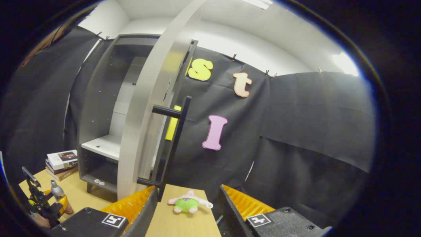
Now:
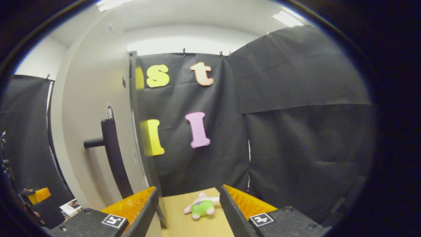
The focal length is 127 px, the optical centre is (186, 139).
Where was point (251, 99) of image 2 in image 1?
[274, 124]
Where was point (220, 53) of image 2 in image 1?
[266, 71]
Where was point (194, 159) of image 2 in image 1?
[199, 158]
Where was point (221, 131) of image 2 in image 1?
[234, 143]
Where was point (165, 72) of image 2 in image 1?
[209, 69]
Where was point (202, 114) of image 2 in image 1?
[225, 120]
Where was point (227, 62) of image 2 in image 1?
[269, 83]
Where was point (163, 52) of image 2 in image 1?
[215, 50]
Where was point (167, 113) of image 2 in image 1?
[193, 107]
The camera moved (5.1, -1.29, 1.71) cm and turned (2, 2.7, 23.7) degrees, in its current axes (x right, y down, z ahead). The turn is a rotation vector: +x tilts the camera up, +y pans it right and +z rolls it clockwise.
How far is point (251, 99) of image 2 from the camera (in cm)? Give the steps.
Same point in image 1: (274, 124)
Lens distortion: too large to triangulate
Depth ~ 78.8 cm
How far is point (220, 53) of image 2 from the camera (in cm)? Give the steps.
Same point in image 1: (266, 71)
Lens distortion: too large to triangulate
Depth ~ 86.3 cm
